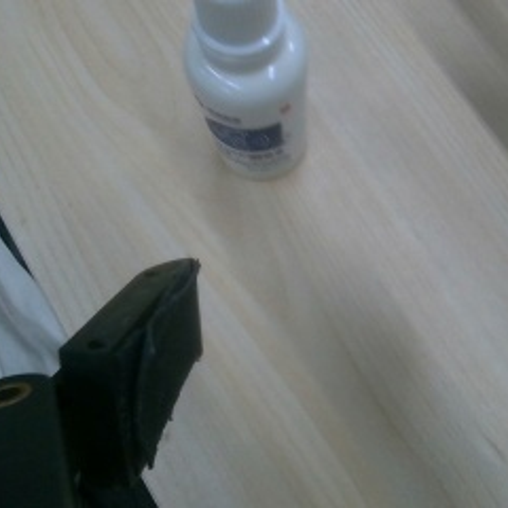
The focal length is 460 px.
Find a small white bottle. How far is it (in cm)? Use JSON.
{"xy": [246, 81], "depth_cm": 10.9}
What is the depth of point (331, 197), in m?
0.156
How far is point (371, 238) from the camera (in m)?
0.154
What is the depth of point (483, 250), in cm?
15.5
